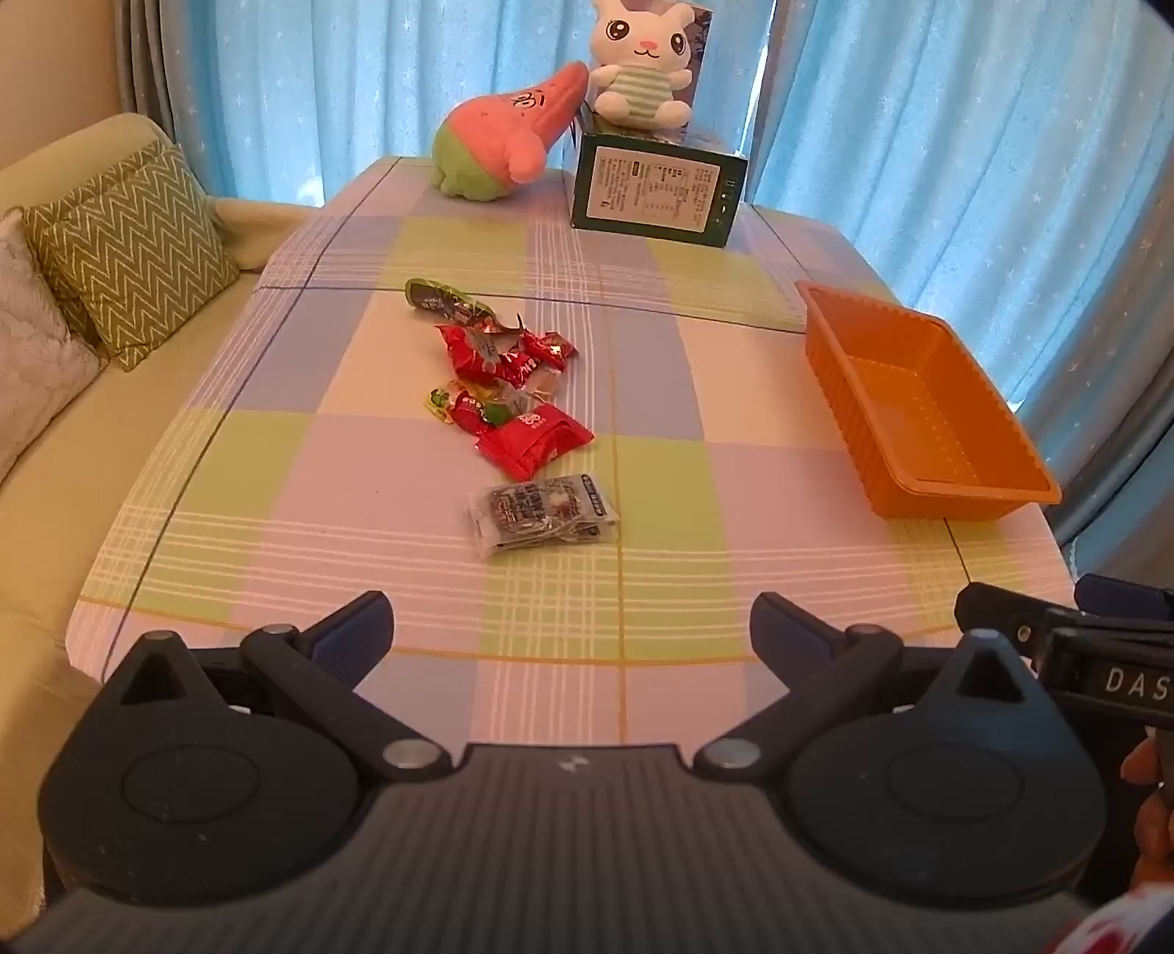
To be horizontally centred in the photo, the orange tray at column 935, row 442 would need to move left.
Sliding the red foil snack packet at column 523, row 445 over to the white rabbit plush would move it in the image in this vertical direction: up.
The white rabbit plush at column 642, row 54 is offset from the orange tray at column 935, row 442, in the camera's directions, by 0.284 m to the left, 0.454 m up and 0.040 m forward.
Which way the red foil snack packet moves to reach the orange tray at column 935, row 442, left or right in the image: right.
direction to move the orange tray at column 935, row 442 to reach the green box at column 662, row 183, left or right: left
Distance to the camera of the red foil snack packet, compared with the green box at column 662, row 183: closer.
